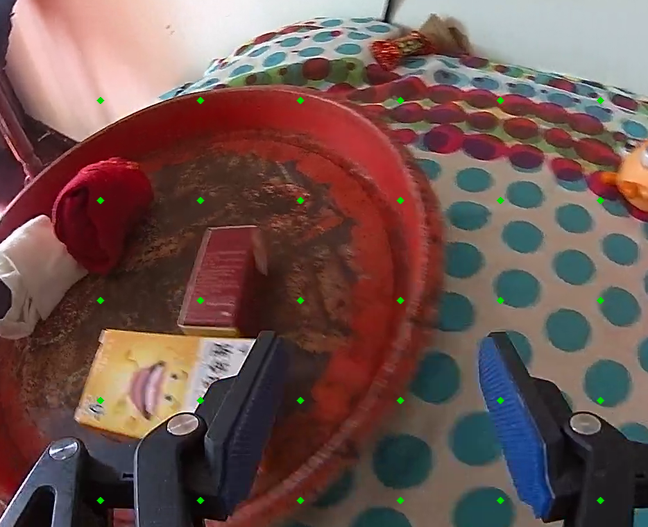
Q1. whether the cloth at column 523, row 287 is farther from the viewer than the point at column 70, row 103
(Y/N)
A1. N

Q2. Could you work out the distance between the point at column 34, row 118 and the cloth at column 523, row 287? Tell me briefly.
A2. About 2504 mm apart.

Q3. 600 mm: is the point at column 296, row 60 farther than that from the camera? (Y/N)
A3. N

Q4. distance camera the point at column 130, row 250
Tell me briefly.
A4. Approximately 266 mm.

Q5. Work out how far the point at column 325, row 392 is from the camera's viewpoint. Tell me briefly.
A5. Roughly 184 mm from the viewpoint.

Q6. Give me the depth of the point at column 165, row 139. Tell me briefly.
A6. It's roughly 331 mm from the lens.

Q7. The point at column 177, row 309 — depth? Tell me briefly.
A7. About 228 mm from the camera.

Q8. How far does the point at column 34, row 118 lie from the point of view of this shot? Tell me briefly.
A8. Its depth is about 1858 mm.

